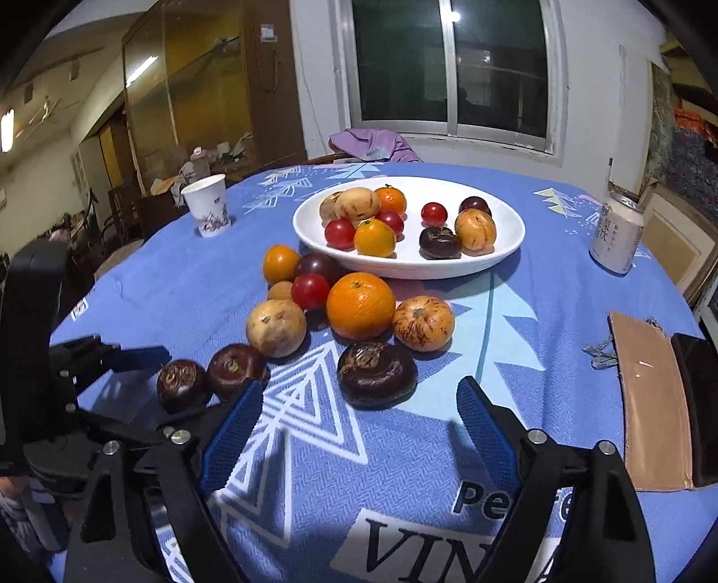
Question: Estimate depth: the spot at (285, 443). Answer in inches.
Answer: around 5.5 inches

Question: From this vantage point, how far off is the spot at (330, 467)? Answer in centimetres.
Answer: around 12.8 centimetres

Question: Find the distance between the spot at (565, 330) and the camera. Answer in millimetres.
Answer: around 180 millimetres

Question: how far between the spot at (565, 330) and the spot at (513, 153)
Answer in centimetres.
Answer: around 130.6 centimetres

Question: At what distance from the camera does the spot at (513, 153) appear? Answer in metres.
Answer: around 1.057 metres

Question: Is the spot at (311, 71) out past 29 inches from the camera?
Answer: yep

